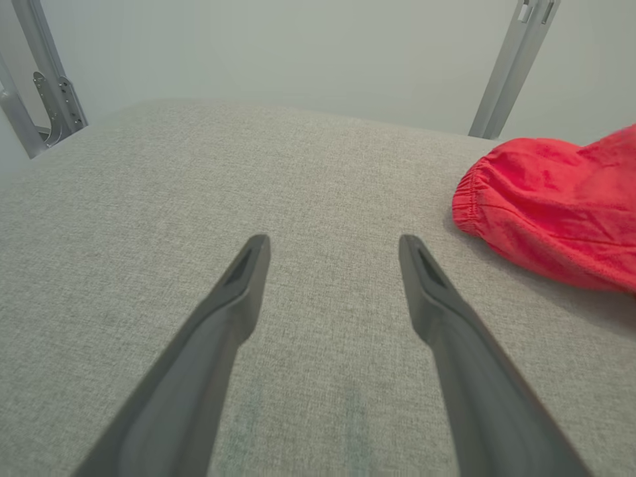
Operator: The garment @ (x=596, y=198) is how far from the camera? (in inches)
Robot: The camera is 7.3 in from the garment @ (x=596, y=198).
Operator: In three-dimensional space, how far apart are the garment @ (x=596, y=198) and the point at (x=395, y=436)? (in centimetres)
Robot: Straight line: 17.8 cm.
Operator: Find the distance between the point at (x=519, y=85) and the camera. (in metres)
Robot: Estimated at 0.567 m.
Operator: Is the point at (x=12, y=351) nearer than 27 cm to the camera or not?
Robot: Yes
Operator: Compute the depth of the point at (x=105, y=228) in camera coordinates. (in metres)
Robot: About 0.212 m from the camera.
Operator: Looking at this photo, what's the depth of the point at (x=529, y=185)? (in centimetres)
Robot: Close to 20.3 cm.
